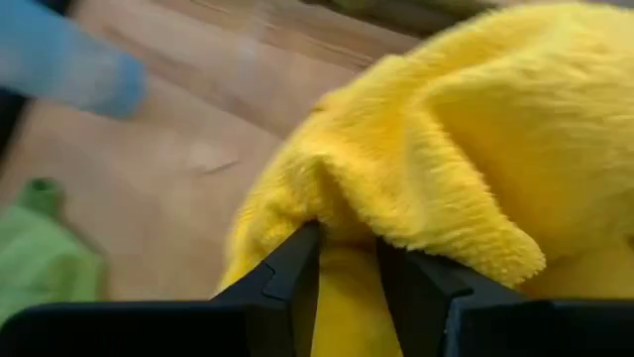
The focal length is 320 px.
Check whether the distance from the camera to the yellow towel seen at (346, 233) exceeds 1.6 inches. Return a boolean.
true
Estimate depth: the surface at (198, 187). Round it. Reply in plain English.
Its depth is about 9 inches.
What is the depth separation between the surface at (397, 184) and the surface at (207, 219), the farther of the two? Round it. Reply in plain English.
Around 6 inches deeper.
Distance of the surface at (276, 143) from the lens? Round it. Reply in plain English.
Around 9 inches.
